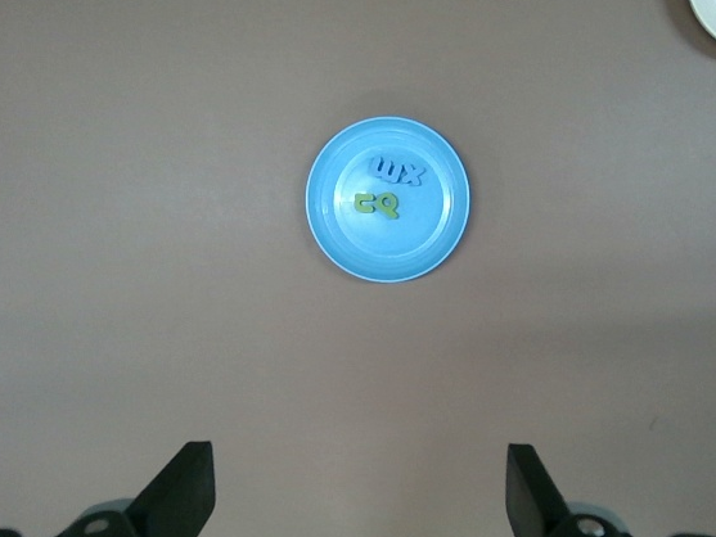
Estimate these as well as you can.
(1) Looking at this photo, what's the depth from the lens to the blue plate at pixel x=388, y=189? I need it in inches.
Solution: 24.5 in
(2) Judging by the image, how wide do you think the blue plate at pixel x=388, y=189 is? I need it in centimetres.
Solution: 19.8 cm
